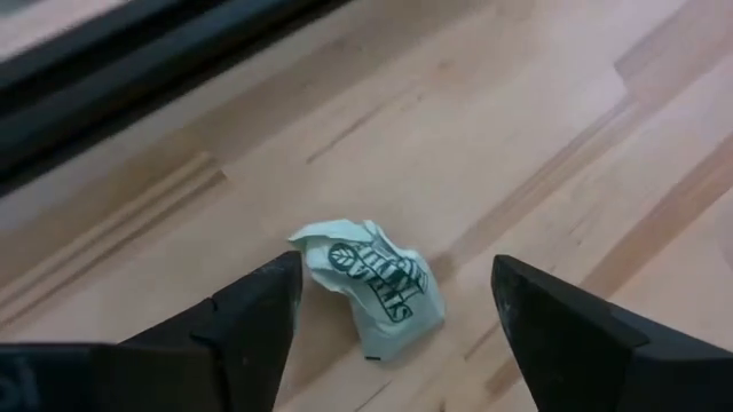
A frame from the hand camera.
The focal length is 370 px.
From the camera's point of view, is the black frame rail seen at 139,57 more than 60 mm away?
yes
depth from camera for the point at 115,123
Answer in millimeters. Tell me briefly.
The camera is 111 mm from the point at 115,123.
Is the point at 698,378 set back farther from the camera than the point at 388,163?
no
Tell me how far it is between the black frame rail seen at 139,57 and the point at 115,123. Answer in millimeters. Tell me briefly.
They're about 22 mm apart.
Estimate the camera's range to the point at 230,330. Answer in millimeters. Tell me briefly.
That's 63 mm.
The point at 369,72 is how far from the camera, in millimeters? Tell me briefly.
Roughly 128 mm from the viewpoint.
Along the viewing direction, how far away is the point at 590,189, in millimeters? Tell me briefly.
Somewhere near 139 mm.
